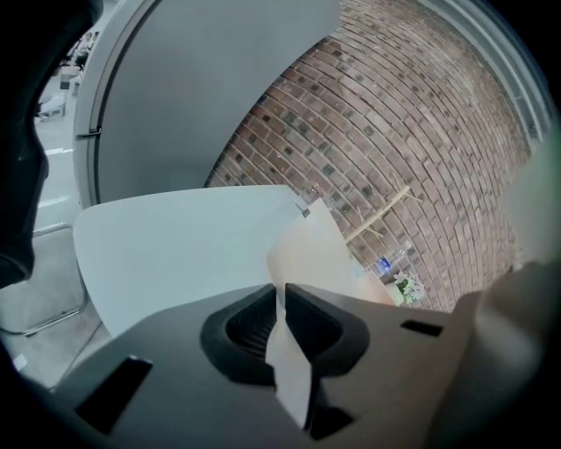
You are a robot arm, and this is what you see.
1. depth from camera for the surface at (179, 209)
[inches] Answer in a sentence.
Seen from the camera, the surface at (179, 209) lies at a depth of 5.2 in.
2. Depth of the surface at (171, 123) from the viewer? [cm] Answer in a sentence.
The depth of the surface at (171, 123) is 26.2 cm.
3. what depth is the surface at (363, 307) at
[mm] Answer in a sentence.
Seen from the camera, the surface at (363, 307) lies at a depth of 65 mm.
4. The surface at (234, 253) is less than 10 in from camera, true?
Yes
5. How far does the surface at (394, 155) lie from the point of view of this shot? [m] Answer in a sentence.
Looking through the camera, the surface at (394, 155) is about 0.402 m away.
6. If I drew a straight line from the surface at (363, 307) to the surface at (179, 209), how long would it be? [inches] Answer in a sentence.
The vector from the surface at (363, 307) to the surface at (179, 209) has a length of 7.5 in.
